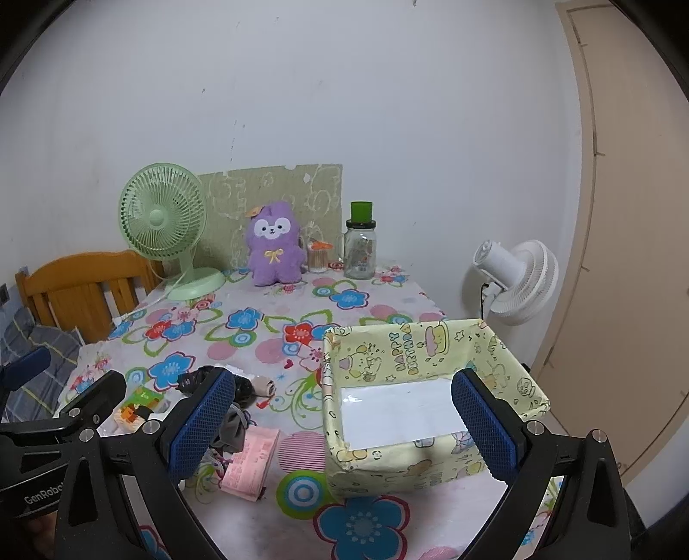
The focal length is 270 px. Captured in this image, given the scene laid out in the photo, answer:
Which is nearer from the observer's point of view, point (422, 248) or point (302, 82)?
point (302, 82)

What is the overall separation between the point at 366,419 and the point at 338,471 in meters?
0.13

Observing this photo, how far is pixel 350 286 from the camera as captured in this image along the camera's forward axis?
2.043ft

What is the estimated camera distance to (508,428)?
0.06m

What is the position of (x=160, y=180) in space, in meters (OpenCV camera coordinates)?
(-0.369, -0.233, 0.408)

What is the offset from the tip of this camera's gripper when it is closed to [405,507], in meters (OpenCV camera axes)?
(0.057, 0.162, 0.055)

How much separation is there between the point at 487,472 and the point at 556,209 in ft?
3.63

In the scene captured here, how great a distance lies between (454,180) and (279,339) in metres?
0.69

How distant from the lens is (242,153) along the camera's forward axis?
0.61 metres

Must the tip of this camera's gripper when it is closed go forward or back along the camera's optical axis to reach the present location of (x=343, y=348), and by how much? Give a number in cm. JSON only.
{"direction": "forward", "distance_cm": 16.2}

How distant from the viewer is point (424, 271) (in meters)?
0.84

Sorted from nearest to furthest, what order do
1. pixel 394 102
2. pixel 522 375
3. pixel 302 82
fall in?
pixel 522 375, pixel 302 82, pixel 394 102

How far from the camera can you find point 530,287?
2.039 feet

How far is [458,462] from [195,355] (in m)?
0.40

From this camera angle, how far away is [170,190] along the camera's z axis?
16.71 inches

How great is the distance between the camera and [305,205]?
27.66 inches

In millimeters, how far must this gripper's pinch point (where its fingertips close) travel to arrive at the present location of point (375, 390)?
207

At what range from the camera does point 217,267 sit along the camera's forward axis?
0.73 metres

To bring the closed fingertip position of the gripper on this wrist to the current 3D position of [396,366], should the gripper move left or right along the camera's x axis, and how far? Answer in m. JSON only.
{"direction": "right", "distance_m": 0.063}

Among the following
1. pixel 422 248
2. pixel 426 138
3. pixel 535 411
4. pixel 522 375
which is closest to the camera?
pixel 535 411

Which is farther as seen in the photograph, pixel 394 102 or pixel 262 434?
pixel 394 102

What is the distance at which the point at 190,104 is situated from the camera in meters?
0.51

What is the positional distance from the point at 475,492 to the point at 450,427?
0.09 m

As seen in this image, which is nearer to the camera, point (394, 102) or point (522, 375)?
point (522, 375)

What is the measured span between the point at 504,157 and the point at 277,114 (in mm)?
743

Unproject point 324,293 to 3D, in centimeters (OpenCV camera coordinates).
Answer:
(-4.1, -0.4, 59.0)

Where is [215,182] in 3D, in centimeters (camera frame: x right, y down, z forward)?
(-35.2, -31.2, 62.7)
